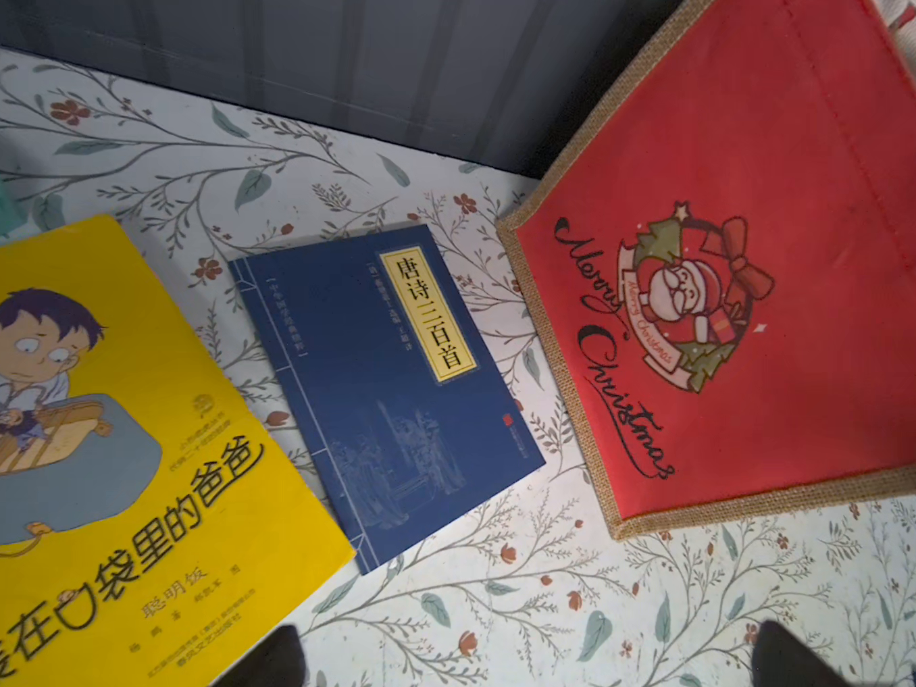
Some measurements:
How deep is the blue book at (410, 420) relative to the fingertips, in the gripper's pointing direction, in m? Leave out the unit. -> 0.181
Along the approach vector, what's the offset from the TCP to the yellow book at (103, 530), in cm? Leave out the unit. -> 8.9
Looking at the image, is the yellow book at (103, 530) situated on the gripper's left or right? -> left
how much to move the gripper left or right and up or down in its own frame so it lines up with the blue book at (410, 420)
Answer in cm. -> left: 7.0, down: 5.6
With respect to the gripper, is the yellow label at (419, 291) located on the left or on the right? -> left
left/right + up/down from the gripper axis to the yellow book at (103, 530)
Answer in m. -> left: 0.184, down: 0.054
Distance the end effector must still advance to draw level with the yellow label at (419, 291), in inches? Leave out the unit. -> 9.7
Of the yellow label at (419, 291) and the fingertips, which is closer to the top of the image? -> the yellow label at (419, 291)
